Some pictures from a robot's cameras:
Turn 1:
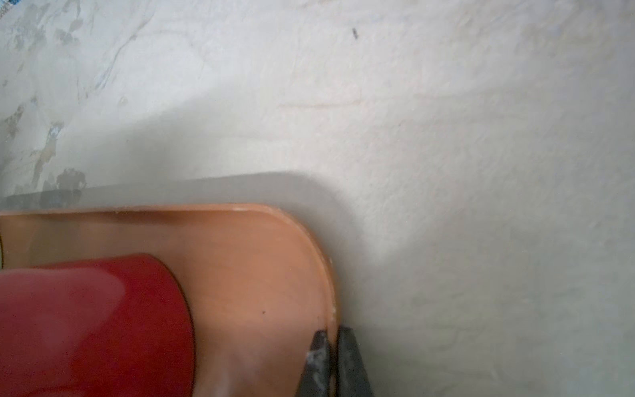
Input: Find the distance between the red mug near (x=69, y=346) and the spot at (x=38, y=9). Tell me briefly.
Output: The distance is about 30.2 centimetres.
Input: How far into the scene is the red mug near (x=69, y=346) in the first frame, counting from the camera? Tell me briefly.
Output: It's 9.1 centimetres away.
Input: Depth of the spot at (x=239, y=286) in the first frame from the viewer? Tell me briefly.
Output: The depth is 11.4 centimetres.
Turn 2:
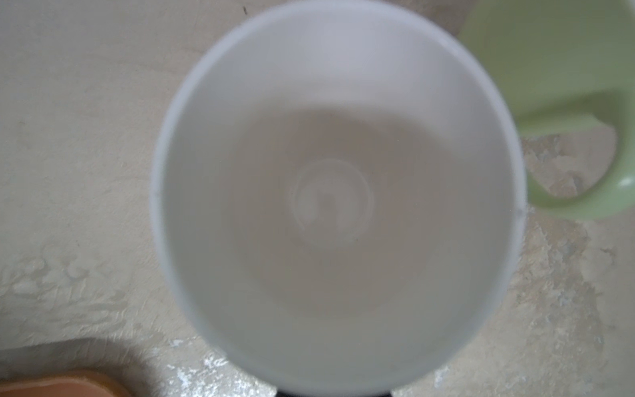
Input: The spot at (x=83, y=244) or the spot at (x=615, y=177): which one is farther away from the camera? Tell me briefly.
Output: Probably the spot at (x=83, y=244).
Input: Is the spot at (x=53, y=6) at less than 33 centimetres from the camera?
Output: Yep.
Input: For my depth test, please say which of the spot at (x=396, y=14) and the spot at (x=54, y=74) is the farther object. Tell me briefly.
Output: The spot at (x=54, y=74) is the more distant one.
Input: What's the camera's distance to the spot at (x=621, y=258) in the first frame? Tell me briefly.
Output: The camera is 6.7 centimetres from the spot at (x=621, y=258) in the first frame.
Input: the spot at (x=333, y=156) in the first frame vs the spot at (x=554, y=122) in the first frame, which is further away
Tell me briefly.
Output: Probably the spot at (x=333, y=156) in the first frame.
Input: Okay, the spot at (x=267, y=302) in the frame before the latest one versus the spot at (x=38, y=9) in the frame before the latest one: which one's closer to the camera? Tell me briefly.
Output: Looks like the spot at (x=267, y=302) in the frame before the latest one.
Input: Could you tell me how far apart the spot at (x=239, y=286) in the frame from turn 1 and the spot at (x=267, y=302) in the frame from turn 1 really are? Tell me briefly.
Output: The distance is about 1.5 centimetres.
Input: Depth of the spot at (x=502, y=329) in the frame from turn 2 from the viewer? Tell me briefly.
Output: It's roughly 16.2 centimetres from the lens.
